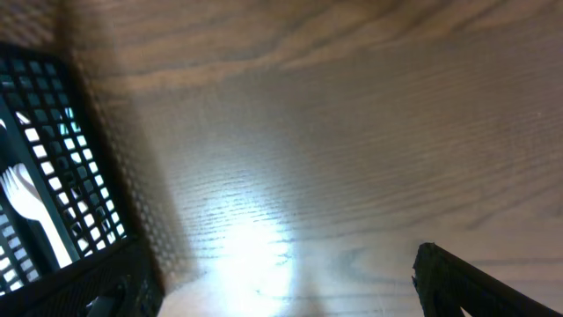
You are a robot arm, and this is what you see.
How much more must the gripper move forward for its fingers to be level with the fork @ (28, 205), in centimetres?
14.7 centimetres
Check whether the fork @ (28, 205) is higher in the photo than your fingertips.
yes
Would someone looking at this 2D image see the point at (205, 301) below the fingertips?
yes
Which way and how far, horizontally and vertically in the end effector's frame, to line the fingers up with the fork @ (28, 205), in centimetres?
23.4 centimetres to the left, then 7.9 centimetres down
